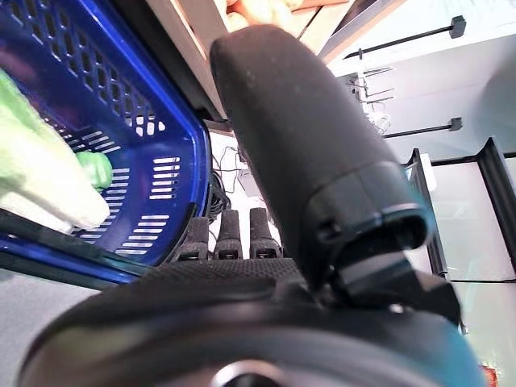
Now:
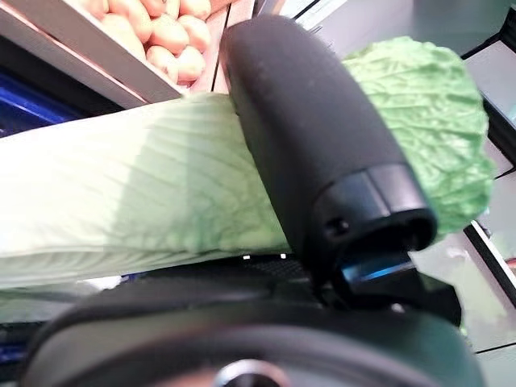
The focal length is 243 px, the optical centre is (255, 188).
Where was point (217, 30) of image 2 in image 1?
[301, 22]
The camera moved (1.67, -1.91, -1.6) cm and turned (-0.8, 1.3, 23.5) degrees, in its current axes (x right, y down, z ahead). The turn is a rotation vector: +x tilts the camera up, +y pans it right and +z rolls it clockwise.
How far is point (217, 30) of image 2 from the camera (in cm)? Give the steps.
Same point in image 1: (301, 22)
Lens distortion: small
With the camera's turn undone = (301, 22) rotated by (0.8, -1.3, -23.5) degrees = (225, 14)
Shift in y = 14 - 30 = -16 px
Pixels from centre = 14 - 188 = -174 px
Depth = (focal length × move down - pixels from centre × move ahead) / shift = (243 × (-1.91) - (-174) × (-1.6)) / (-16) = (-464.13 - 278.4) / (-16) = -742.53 / (-16) = 46.4 cm
